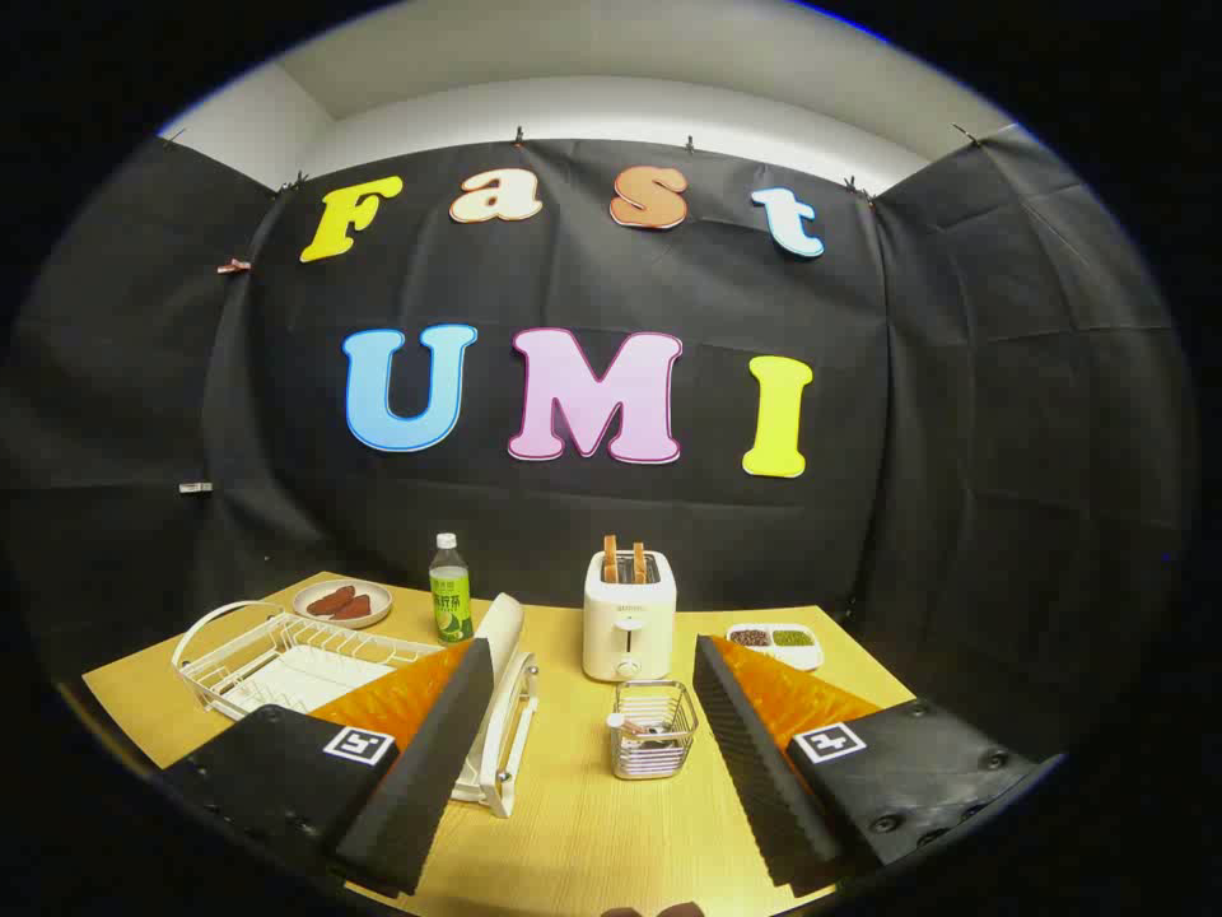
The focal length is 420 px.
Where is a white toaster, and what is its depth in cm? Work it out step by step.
Position in the image: (626, 606)
Opposite edges: (583, 615), (674, 615)
Span in the image = 674 - 583 = 91 px
Physical span: about 11.3 cm
Distance = focal length * physical span / span in the image = 420 * 11.3 / 91 = 52.2 cm
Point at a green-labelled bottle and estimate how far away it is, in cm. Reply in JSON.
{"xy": [452, 583], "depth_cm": 55.9}
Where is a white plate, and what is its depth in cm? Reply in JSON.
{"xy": [327, 587], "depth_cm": 68.7}
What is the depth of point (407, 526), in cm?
82.3
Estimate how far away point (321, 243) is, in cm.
76.2
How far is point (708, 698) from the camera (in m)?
0.114
